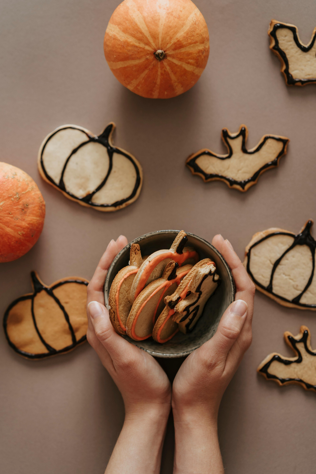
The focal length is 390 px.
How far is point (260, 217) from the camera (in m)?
0.510
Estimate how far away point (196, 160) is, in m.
0.505
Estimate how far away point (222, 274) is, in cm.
42.1
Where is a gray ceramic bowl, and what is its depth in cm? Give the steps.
Pixel: (210, 307)
Opposite edges: (155, 232), (202, 344)
Size in the image = sqrt((202 - 155)^2 + (344 - 232)^2) = 121 px
Actual size ≈ 13.1 cm
Distance from the camera = focal length * actual size / size in the image = 390 * 13.1 / 121 = 42.2 cm
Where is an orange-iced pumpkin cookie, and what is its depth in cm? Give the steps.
Pixel: (123, 291)
Opposite edges: (115, 330), (135, 243)
Size in the image = sqrt((135 - 115)^2 + (330 - 243)^2) = 89 px
Actual size ≈ 8.8 cm
Distance from the camera = focal length * actual size / size in the image = 390 * 8.8 / 89 = 38.6 cm
